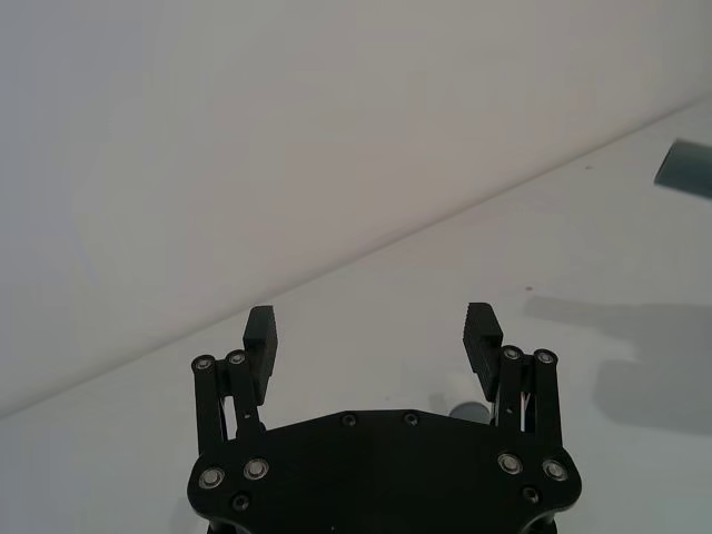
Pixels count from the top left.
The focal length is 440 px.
estimated depth of pixel (631, 62):
0.53 metres
farther of pixel (99, 424) and pixel (542, 361):
pixel (99, 424)
camera depth of pixel (674, 304):
0.30 metres
distance from camera to pixel (196, 203):
0.38 metres
straight-line distance pixel (160, 392) to pixel (631, 62):
0.64 metres
pixel (75, 268) depth value:
0.35 metres
pixel (160, 392) depth from viewpoint:
0.36 metres
Euclidean distance pixel (542, 361) to pixel (674, 304):
0.22 metres
